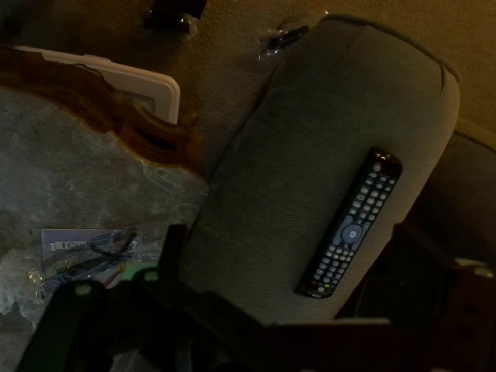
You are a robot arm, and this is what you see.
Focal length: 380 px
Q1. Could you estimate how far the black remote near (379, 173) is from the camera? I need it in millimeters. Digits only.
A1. 444

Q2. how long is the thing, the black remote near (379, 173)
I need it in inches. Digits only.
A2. 8.1

